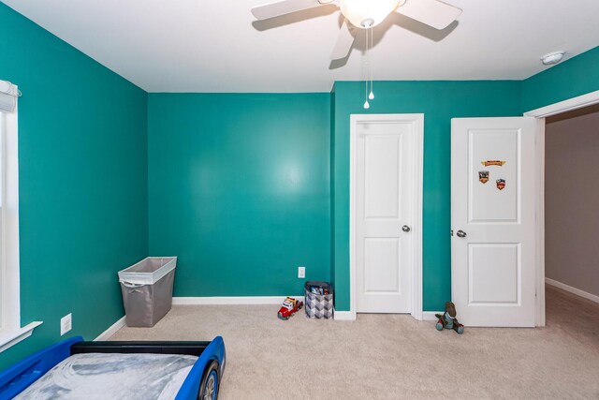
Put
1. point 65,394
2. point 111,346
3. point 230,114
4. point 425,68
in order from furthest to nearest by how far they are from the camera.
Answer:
point 230,114 > point 425,68 > point 111,346 > point 65,394

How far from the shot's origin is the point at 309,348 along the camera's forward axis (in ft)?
7.13

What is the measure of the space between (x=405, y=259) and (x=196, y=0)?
2790mm

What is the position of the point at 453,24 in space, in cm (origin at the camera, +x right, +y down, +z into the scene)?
(104, -119, 172)

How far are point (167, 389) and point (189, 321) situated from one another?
130 centimetres

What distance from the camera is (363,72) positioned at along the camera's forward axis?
2422mm

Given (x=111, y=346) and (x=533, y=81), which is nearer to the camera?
(x=111, y=346)

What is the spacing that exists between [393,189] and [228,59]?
2.00 meters

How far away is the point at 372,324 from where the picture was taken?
8.36 ft

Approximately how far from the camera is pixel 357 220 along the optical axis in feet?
8.84

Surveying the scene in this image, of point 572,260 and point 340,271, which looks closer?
point 340,271

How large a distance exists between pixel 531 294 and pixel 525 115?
175 cm

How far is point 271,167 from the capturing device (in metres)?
2.98

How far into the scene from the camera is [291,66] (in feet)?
7.61

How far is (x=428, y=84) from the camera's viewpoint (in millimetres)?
2594

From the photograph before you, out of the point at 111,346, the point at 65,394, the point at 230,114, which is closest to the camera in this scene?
the point at 65,394

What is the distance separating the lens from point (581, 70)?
208 centimetres

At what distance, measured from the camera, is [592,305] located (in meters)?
2.94

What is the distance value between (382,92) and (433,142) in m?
0.74

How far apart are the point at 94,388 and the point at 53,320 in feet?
2.63

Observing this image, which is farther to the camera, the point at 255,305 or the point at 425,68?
the point at 255,305

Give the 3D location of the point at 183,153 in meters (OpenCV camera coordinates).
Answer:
(-1.35, -0.55, 2.96)

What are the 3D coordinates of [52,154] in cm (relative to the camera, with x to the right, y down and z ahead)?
(-177, -33, 182)
